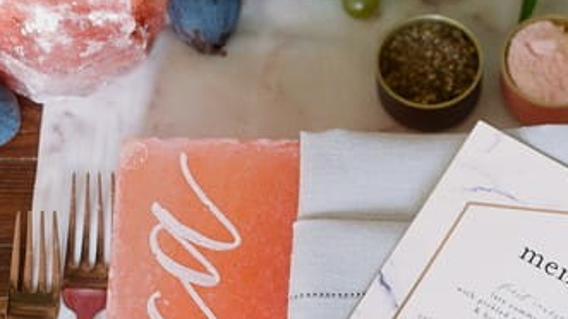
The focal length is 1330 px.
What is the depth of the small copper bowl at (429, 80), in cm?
89.4
